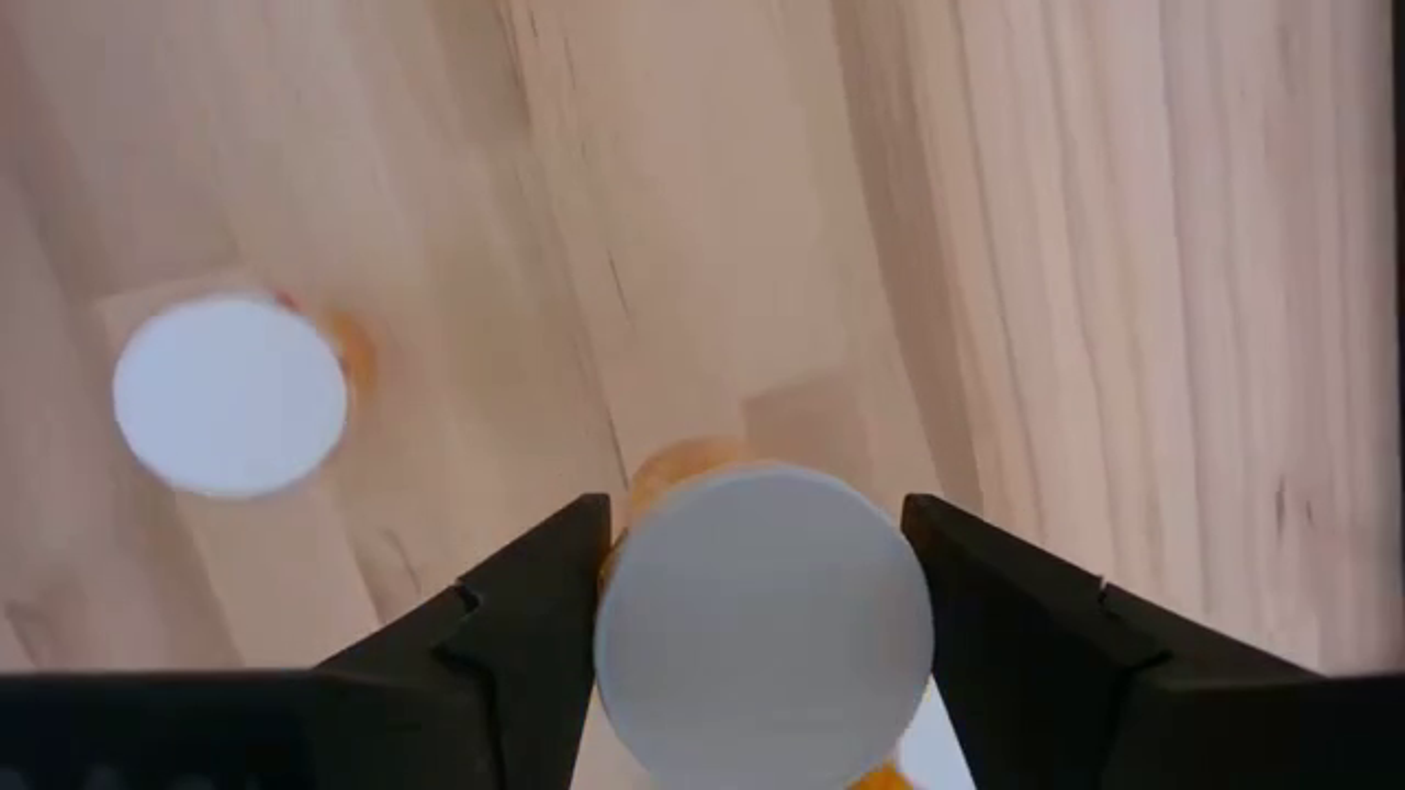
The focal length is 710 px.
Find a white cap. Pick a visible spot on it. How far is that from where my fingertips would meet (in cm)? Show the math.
Where the fingertips would meet: pixel (766, 519), depth: about 10.9 cm
White cap: pixel (227, 380), depth: about 14.9 cm
Ahead = object depth - fingertip depth = 14.9 - 10.9 = 4.0 cm
Right of the fingertips: about -11.0 cm
Down from the fingertips: about -2.2 cm
Distance = sqrt(ahead^2 + right^2 + down^2) = sqrt(4.0^2 + (-11.0)^2 + (-2.2)^2) = 11.9 cm
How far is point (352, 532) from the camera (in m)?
0.222
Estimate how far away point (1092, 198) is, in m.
0.285
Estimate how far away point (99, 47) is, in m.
0.188
